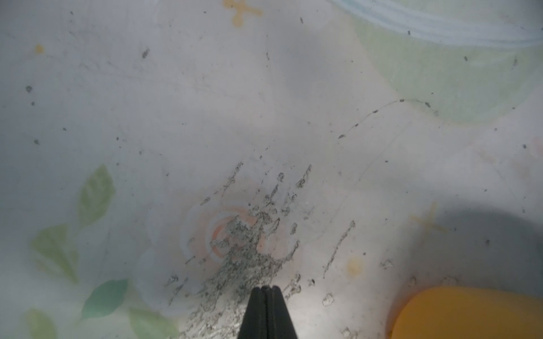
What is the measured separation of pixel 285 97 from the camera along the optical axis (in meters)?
0.122

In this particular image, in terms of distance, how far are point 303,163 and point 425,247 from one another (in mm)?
107

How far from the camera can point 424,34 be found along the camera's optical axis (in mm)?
138

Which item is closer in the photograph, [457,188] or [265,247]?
[265,247]

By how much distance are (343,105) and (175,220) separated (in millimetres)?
126

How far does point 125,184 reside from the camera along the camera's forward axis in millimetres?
107

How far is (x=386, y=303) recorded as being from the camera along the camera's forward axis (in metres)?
0.131

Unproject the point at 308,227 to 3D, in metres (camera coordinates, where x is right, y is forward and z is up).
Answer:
(0.028, 0.123, -0.028)

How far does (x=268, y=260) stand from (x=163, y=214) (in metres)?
0.068

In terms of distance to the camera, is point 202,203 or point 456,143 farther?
point 456,143

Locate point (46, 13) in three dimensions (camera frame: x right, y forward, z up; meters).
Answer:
(-0.116, 0.102, 0.085)

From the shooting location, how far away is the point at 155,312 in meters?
0.109

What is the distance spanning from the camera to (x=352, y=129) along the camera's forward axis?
0.422 ft

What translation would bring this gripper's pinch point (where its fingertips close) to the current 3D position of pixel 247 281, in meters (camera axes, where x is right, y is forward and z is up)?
(-0.011, 0.022, -0.007)

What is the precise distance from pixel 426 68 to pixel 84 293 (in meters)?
0.257

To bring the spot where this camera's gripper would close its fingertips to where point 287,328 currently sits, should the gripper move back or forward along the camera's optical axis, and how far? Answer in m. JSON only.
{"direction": "back", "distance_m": 0.030}

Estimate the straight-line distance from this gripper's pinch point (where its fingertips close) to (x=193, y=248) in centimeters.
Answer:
4.8

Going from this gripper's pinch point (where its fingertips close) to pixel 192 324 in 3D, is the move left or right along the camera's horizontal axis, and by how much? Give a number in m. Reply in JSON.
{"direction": "left", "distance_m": 0.043}

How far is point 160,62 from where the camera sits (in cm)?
11.1

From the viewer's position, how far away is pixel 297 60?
4.84 inches

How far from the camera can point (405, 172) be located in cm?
13.4

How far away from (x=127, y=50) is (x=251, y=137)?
8.3 centimetres

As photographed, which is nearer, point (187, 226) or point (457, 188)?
point (187, 226)

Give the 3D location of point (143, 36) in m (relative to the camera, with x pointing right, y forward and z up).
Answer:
(-0.070, 0.109, 0.078)

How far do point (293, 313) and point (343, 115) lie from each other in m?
0.126
